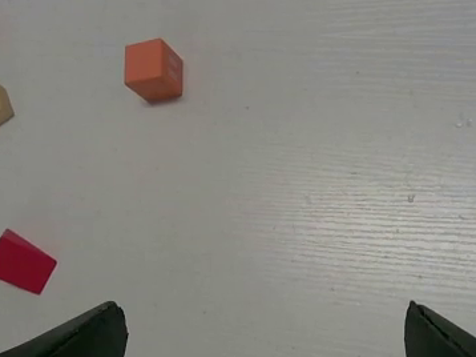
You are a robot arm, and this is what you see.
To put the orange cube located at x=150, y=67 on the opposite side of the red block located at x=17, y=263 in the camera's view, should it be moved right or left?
left
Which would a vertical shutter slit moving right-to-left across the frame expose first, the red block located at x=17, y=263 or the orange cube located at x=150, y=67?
the orange cube
